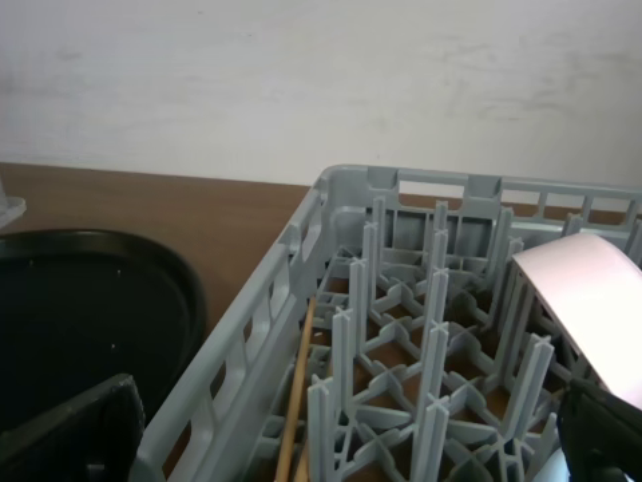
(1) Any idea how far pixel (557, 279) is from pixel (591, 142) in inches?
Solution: 16.3 inches
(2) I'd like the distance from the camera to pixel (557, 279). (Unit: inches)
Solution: 9.0 inches
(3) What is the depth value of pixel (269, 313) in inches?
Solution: 10.9 inches
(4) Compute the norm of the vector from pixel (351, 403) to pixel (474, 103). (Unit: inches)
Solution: 17.0 inches
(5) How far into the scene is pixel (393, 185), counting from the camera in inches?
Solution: 16.9 inches
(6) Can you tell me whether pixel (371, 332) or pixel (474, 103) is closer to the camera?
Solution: Pixel (371, 332)
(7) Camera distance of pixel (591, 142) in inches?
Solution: 21.3 inches
